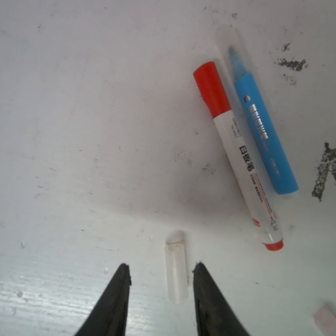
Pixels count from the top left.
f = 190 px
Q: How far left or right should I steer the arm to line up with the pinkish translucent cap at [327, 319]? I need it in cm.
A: right by 13.9 cm
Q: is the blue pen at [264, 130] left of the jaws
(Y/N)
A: N
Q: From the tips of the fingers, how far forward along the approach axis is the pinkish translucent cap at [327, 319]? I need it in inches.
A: 0.9 in
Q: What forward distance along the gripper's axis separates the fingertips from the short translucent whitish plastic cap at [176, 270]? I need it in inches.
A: 1.4 in
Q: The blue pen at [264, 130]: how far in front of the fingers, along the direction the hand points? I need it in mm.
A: 81 mm
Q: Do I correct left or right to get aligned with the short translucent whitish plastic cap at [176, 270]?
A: right
